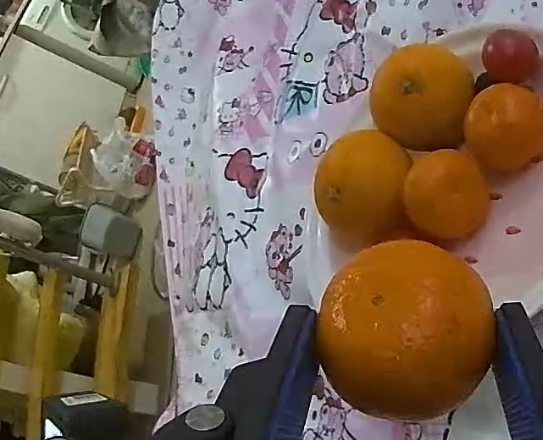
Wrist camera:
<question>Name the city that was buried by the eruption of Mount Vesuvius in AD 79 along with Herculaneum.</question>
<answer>Pompeii was buried along with Herculaneum.</answer>
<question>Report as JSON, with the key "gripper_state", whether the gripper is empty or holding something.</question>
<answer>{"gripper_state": "holding something"}</answer>
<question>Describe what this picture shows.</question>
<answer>A gripper holds an orange fruit over a table with a patterned cartoon tablecloth, next to a pale plate of more orange fruits and a round red one, with a cluttered floor off to the left.</answer>
<question>How far is the point at (509, 53) from me, looking through this camera?</question>
<answer>The point at (509, 53) sits about 0.232 meters away.</answer>
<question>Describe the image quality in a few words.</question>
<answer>Slightly soft and grainy.</answer>
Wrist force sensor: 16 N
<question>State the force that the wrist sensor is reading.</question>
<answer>The wrist sensor is reading 16 N.</answer>
<question>Pixel (307, 245) to the point at (509, 53), how far?</question>
<answer>Best guess: 0.165 meters.</answer>
<question>Compute the depth of pixel (357, 144) in camera coordinates.</question>
<answer>Its depth is about 0.276 meters.</answer>
